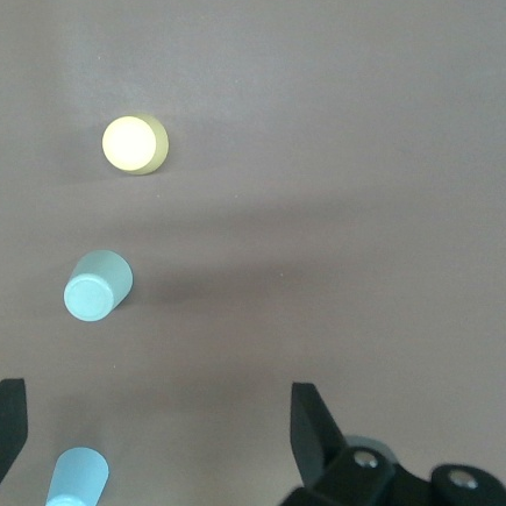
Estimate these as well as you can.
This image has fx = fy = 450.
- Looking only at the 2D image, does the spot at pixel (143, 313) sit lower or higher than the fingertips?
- In the 2D image, the spot at pixel (143, 313) appears higher than the fingertips.
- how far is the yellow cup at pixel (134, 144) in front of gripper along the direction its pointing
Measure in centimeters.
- About 32.5 centimeters.
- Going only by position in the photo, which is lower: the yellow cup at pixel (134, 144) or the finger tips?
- The finger tips are lower in the photo.
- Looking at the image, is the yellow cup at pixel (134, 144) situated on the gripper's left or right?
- Pretty sure it's left.
